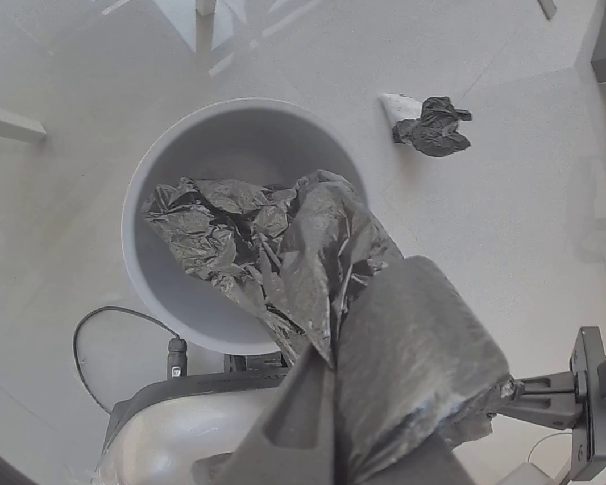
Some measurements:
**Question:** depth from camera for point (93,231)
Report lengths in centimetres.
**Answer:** 40.8

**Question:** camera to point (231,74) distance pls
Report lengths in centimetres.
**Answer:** 42.0

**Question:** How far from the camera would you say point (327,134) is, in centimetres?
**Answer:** 25.1

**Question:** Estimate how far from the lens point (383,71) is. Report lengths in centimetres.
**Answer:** 50.4

